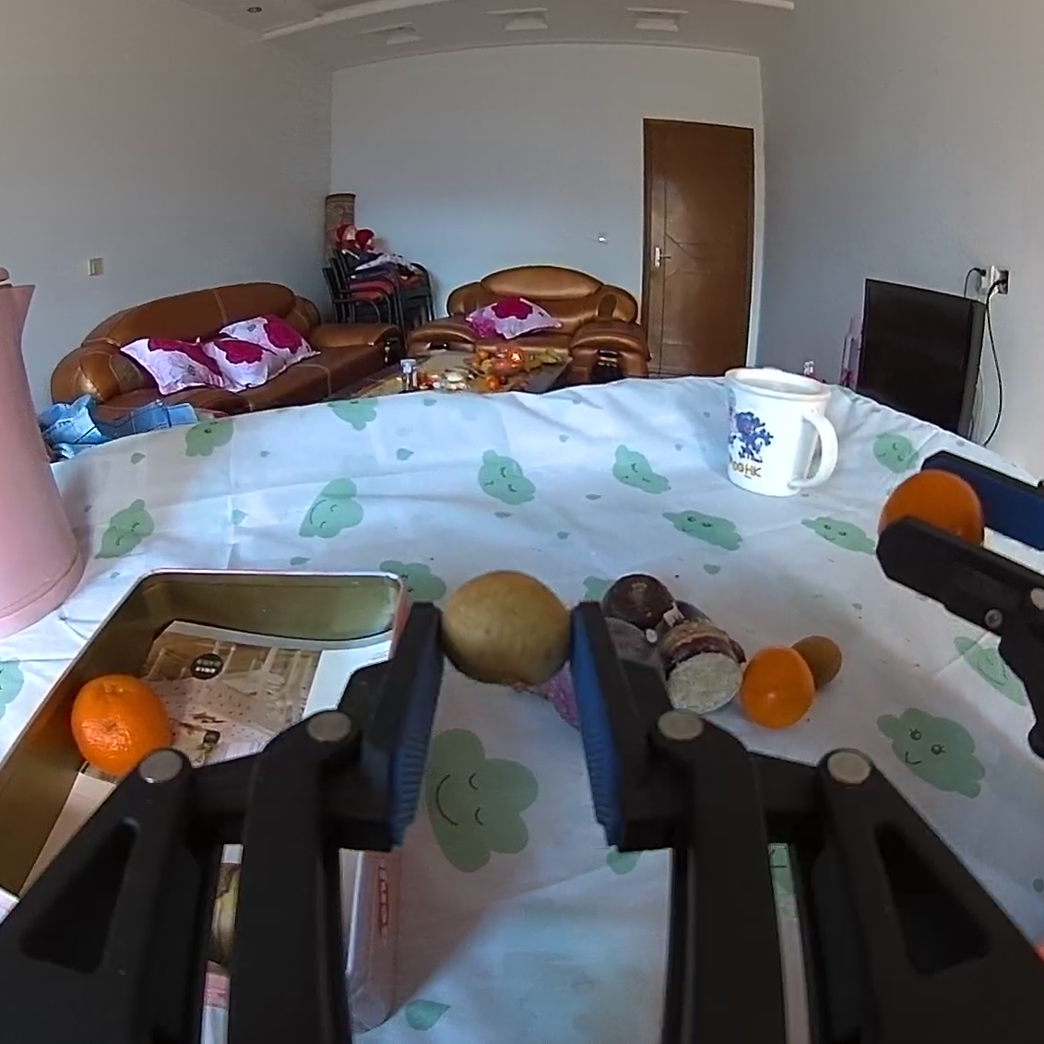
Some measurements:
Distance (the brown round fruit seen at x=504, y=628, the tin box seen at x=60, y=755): 21.4 cm
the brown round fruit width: 2.5 cm
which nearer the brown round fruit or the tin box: the brown round fruit
